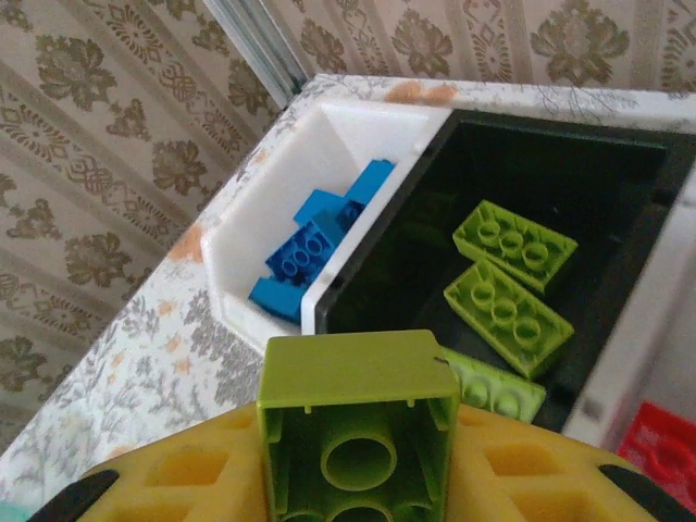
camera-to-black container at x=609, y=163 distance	19.4 cm
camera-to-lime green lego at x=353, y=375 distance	7.5 cm
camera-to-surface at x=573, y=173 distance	21.0 cm
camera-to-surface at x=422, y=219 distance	23.8 cm
